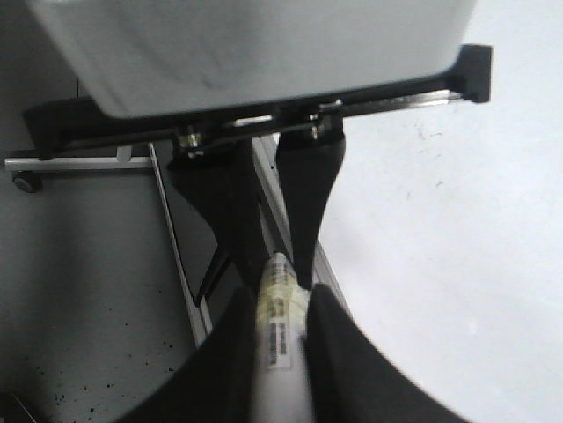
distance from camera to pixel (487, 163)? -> 28.3 cm
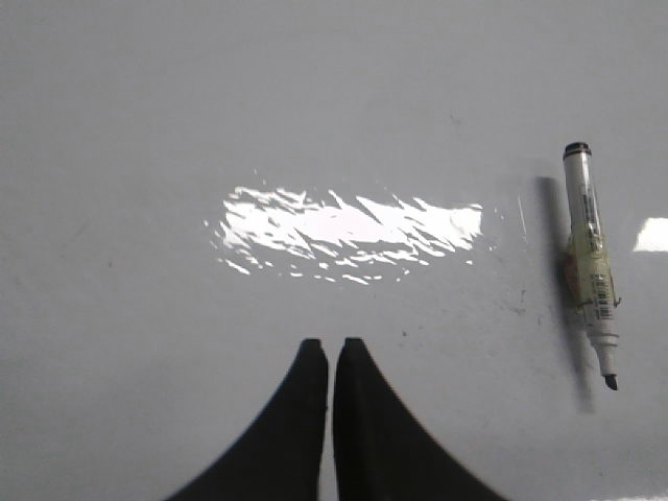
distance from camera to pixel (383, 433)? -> 7.7 cm
